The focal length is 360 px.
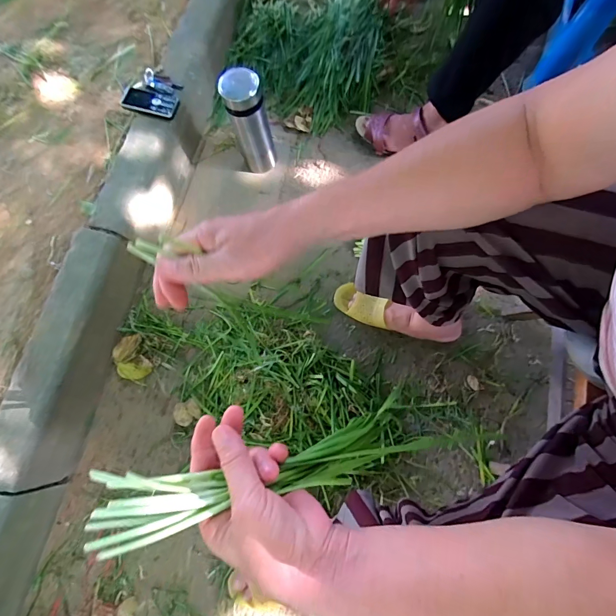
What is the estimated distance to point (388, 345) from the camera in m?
0.779

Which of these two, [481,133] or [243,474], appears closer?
[243,474]

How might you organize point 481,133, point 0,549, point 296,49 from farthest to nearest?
point 296,49
point 0,549
point 481,133

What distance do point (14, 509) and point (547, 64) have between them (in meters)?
1.489

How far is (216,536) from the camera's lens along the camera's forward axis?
0.260 metres

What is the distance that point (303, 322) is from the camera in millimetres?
803

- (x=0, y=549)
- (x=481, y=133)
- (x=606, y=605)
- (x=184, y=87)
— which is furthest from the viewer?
(x=184, y=87)

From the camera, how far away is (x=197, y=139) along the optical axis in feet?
3.115

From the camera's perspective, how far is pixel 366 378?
75.7cm

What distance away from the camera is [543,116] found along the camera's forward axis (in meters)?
0.283

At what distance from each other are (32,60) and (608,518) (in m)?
1.487

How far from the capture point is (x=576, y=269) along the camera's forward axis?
0.372m

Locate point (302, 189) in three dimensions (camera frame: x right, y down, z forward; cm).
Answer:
(-1.4, -30.5, 92.2)

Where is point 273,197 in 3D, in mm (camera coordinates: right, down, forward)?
(-87, -282, 913)

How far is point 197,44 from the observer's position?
93.8 cm

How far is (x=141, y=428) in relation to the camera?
77.9 centimetres

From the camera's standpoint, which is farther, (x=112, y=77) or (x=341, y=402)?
(x=112, y=77)

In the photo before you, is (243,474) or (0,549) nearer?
(243,474)

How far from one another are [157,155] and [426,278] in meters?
0.696

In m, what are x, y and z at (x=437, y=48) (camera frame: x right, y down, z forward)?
(0.372, -0.742, 1.024)

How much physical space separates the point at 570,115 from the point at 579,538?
0.997 ft

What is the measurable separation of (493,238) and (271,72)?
0.932 m

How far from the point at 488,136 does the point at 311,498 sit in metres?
0.330
